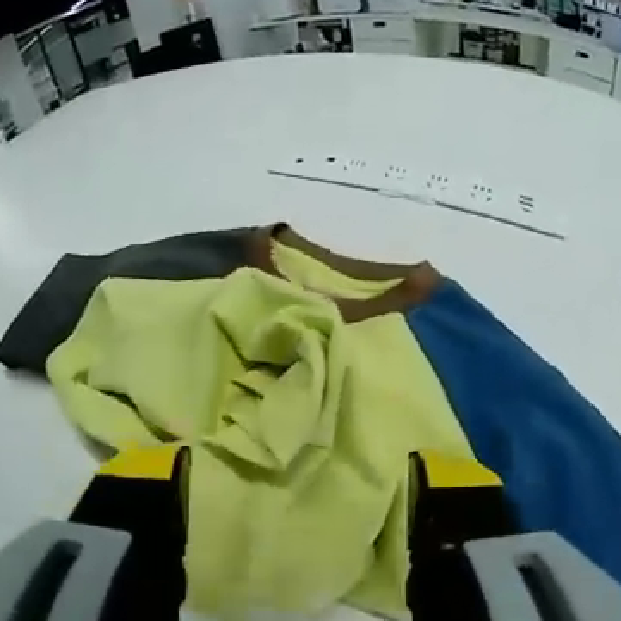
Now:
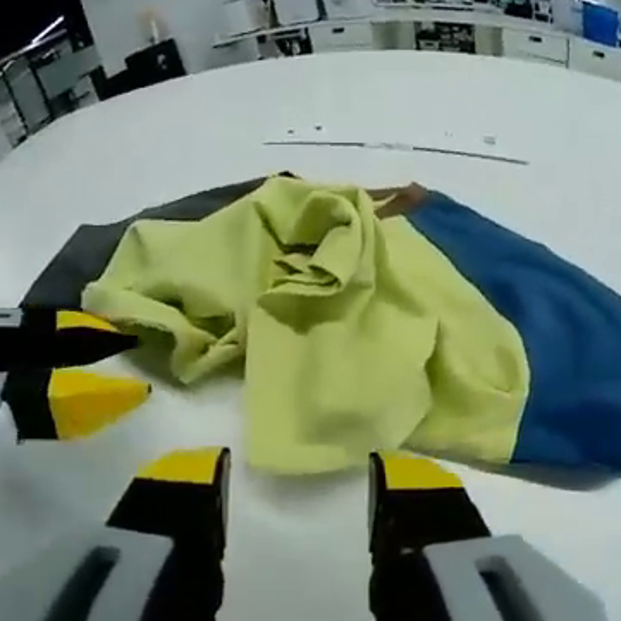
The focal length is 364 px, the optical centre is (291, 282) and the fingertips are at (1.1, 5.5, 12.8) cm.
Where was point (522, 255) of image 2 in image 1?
[531, 385]
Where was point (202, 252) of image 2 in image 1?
[158, 352]
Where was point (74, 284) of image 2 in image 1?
[46, 339]
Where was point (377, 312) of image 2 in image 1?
[330, 477]
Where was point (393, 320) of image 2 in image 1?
[345, 491]
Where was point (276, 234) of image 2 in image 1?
[236, 347]
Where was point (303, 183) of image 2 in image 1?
[279, 282]
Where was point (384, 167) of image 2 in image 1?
[396, 229]
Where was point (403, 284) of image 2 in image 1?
[366, 447]
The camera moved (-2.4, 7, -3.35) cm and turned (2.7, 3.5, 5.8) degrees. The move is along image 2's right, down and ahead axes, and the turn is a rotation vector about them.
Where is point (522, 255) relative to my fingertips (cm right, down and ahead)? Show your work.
Same point in image 1: (531, 385)
Lens distortion: too large to triangulate
Depth ≈ 20.4 cm
Right of the camera ≈ 15.1 cm
Down from the camera ≈ -1.8 cm
From the fingertips = (right, down, depth) - fingertips = (15.1, -1.8, 20.4) - (1.1, 5.5, 12.8) = (14.0, -7.3, 7.6) cm
Would closing now pinch that exact spot? no
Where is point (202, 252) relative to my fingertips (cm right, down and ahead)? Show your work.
Same point in image 1: (158, 352)
Lens distortion: small
With the camera's turn undone = (158, 352) rotated by (-2.7, -3.5, -5.8) degrees = (140, 387)
Shift in y = 387 - 252 = 135 px
Pixels from centre = 387 - 282 = 105 px
Depth = (focal length · move down - pixels from centre · move ahead) / shift = (364 · 7 - 105 · (-3.35)) / 135 = (2548 - (-351.75)) / 135 = 2899.75 / 135 = 21.5 cm
Right of the camera = (x - centre x) · depth / focal length = (202 - 291) · 21.5 / 364 = -5.3 cm
Down from the camera = (y - centre y) · depth / focal length = (252 - 282) · 21.5 / 364 = -1.8 cm
From the fingertips = (right, down, depth) - fingertips = (-5.3, -1.8, 21.5) - (1.1, 5.5, 12.8) = (-6.4, -7.3, 8.7) cm
Would closing now pinch that exact spot? no
